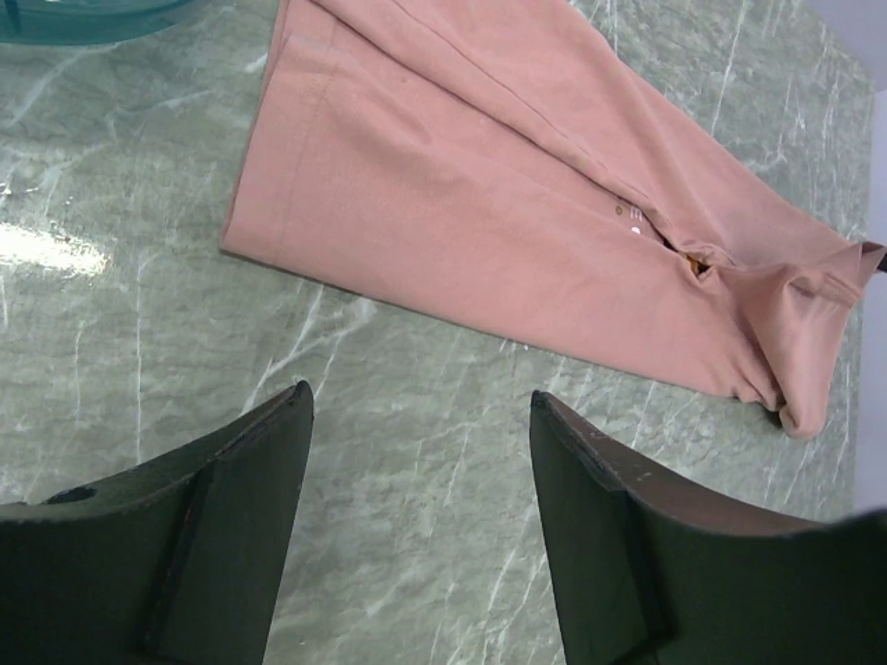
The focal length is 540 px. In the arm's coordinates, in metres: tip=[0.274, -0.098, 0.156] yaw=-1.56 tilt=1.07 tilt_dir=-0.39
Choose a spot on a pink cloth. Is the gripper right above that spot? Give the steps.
Pink cloth: at (460, 160)
Spot straight below the gripper: (260, 383)
Offset right in the image ≈ 0.111 m
Offset up in the image ≈ 0.135 m
Image right, in the arm's axes = (cos(yaw), sin(yaw)) = (cos(-1.56), sin(-1.56)) = (0.011, -1.000)
Image up, in the arm's axes = (-sin(yaw), cos(yaw)) = (1.000, 0.011)
Move = offset right × image right + offset up × image up = 0.111 × (0.011, -1.000) + 0.135 × (1.000, 0.011) = (0.136, -0.110) m
Target = tip + move = (0.274, -0.098) + (0.136, -0.110) = (0.410, -0.208) m
Distance to move = √(0.136² + (-0.110)²) = 0.175 m
Lined up (within 0.02 m)? 0.175 ≥ 0.02, so no
